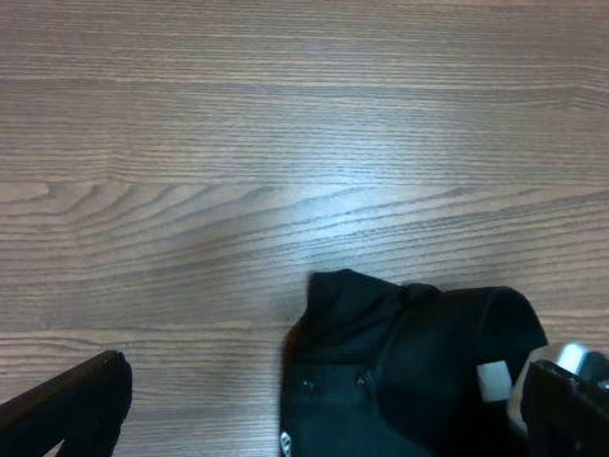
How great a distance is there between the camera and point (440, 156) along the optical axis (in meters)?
0.382

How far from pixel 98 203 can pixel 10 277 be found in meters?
0.092

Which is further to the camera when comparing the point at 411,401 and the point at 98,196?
the point at 98,196

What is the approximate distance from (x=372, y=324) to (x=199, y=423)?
6.78 inches

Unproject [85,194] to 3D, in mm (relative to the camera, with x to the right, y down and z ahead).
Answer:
(-185, -28, 359)

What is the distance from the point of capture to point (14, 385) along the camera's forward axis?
35.0 centimetres

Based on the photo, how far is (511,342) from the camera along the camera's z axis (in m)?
0.341

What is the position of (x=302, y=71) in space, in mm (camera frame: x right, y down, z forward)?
(-1, -142, 376)

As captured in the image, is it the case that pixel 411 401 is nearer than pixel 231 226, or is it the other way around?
pixel 411 401

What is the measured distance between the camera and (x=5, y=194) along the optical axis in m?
0.355

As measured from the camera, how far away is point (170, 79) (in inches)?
14.46

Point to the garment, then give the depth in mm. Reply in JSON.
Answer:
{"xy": [411, 370], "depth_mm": 325}

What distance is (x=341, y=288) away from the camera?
35.6 centimetres

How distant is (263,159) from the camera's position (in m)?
0.370

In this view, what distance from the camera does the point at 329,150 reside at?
1.229ft

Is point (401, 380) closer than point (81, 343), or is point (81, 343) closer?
point (401, 380)

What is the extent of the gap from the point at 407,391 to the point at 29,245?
13.15 inches

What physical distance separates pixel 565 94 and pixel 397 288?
0.851ft
